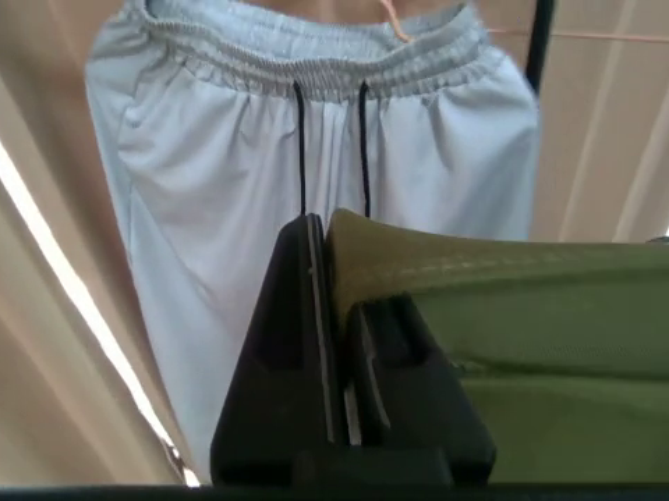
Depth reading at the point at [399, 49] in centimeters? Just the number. 30.1
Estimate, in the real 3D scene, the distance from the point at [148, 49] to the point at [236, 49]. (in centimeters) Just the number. 9.4
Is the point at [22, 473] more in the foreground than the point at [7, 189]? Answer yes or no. no
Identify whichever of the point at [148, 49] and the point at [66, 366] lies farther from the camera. point at [66, 366]
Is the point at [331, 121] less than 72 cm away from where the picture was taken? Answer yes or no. yes
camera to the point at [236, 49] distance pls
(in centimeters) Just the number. 34.5
